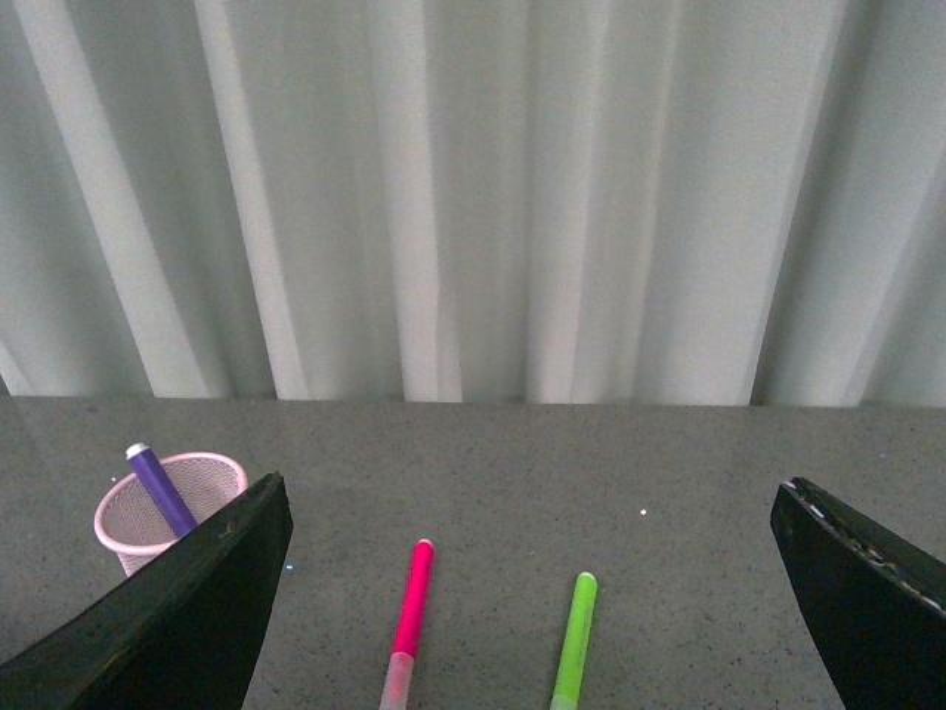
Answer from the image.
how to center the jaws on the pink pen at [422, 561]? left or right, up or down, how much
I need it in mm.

left by 47, down by 280

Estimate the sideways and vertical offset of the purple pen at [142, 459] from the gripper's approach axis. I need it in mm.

left by 232, down by 184

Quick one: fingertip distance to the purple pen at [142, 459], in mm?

376

